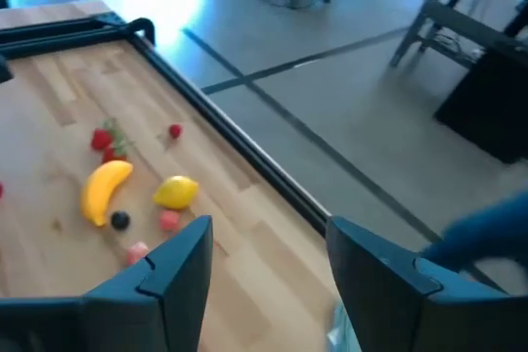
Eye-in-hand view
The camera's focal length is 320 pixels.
Should a centred tool travel away from or towards the right side of the frame to grab the banana @ (110, 174)?
a) towards
b) away from
b
Suppose the banana @ (110, 174) gets nudged to the right in the picture; would it end up more centred?
a) yes
b) no
a
